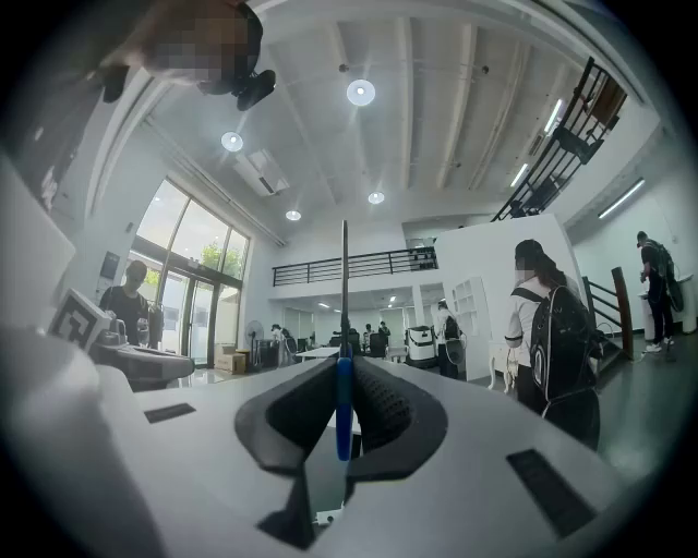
Which one's further back, the surface at x=322, y=254 or the surface at x=357, y=166? Return JSON.
Answer:
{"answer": "surface at x=322, y=254"}
So is the surface at x=413, y=274 further from the camera than 3 m, would you say? Return JSON.
Answer:
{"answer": true}
the camera and the surface at x=402, y=218 less than 3.2 m apart? Return JSON.
Answer:
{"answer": false}
In this picture, how far from the camera is the surface at x=238, y=178? [m] Return JSON.
Answer:
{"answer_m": 4.28}
Straight-line distance, the surface at x=402, y=218 to the surface at x=357, y=166? [m] Return JSON.
Answer:
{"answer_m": 2.43}
Please report the distance between the lens and the surface at x=434, y=310. [m] Return JSON.
Answer:
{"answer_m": 7.73}
